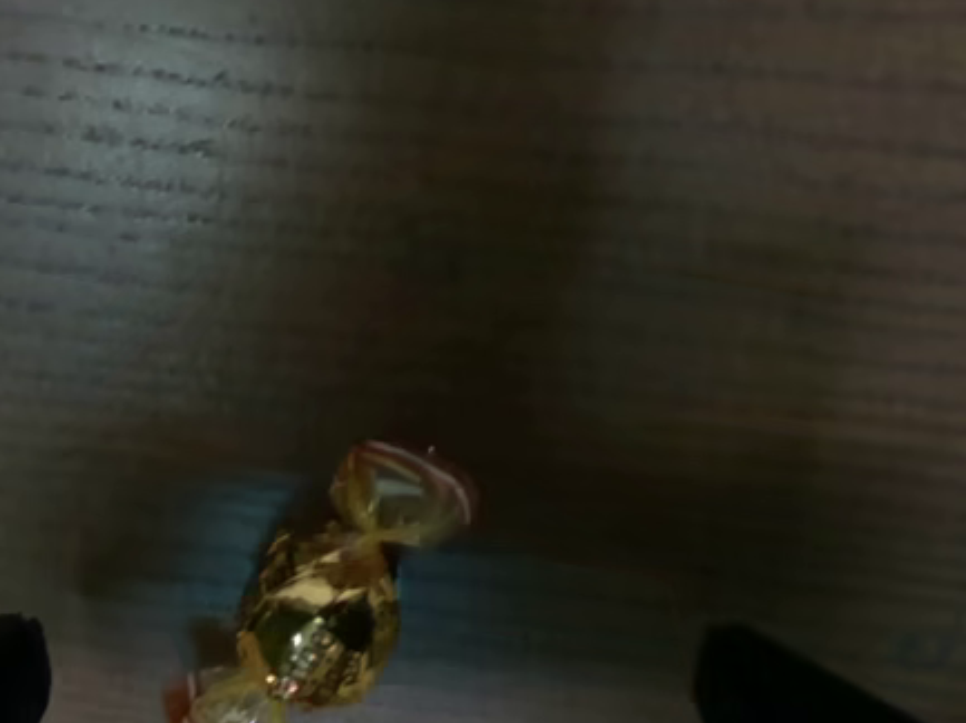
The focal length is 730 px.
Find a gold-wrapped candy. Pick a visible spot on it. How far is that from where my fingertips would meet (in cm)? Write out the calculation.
Where the fingertips would meet: pixel (382, 622), depth ~ 9.9 cm
Gold-wrapped candy: pixel (317, 637), depth ~ 9.4 cm
Ahead = object depth - fingertip depth = 9.4 - 9.9 = -0.5 cm
Right of the fingertips ~ -0.8 cm
Down from the fingertips ~ 0.0 cm
Total distance = sqrt(ahead**2 + right**2 + down**2) = sqrt((-0.5)**2 + (-0.8)**2 + 0.0**2) = 0.9 cm
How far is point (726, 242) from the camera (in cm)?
8.9
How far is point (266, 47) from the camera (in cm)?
8.3
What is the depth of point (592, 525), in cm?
10.2
